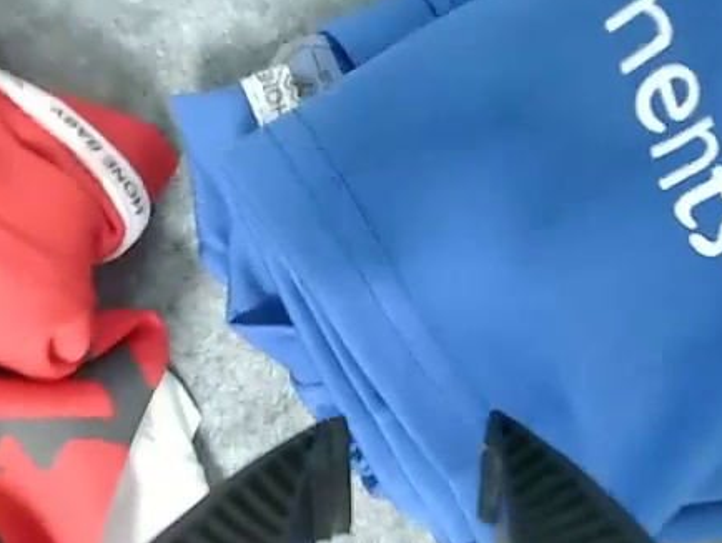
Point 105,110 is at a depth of 173 mm.
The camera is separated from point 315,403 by 188 mm.
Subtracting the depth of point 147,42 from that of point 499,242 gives -27 mm.
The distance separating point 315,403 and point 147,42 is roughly 94 mm.
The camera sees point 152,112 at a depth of 181 mm.
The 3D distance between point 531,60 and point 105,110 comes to 94 mm.
